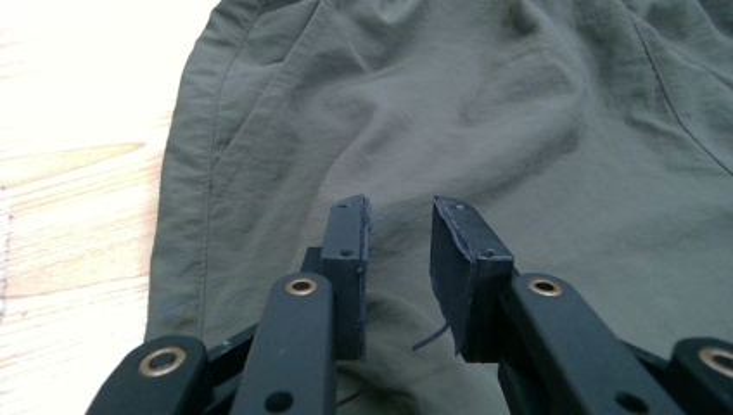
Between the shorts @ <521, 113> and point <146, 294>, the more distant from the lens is the shorts @ <521, 113>.
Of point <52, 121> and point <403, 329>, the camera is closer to point <403, 329>.
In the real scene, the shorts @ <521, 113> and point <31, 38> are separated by 240 mm, point to point.
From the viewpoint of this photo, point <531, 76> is 171 mm away.
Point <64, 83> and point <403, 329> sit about 189 mm from each other.
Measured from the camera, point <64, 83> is 173 mm away.
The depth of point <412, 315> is 108 mm.
